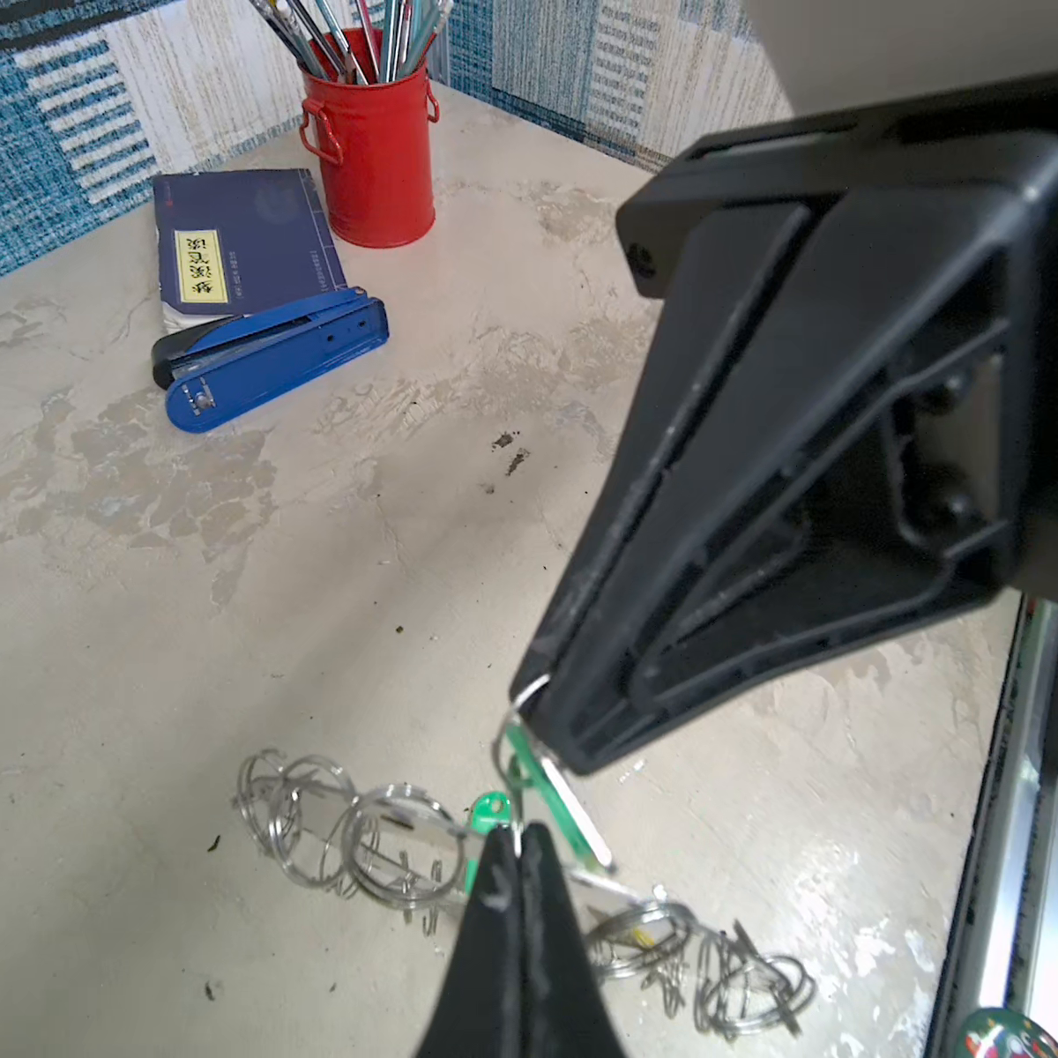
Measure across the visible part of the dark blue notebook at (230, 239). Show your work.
True span ≈ 13.0 cm
Opposite edges: (159, 255), (325, 218)
Span in pixels = √((325 - 159)² + (255 - 218)²) = 170 px
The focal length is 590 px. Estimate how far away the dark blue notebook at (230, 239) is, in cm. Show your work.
Distance from the camera = focal length · true span / span in pixels = 590 · 13.0 / 170 = 45.1 cm
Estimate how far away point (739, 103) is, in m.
0.570
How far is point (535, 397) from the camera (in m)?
0.418
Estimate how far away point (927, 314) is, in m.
0.067
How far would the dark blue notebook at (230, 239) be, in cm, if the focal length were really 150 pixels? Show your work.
Distance from the camera = focal length · true span / span in pixels = 150 · 13.0 / 170 = 11.5 cm
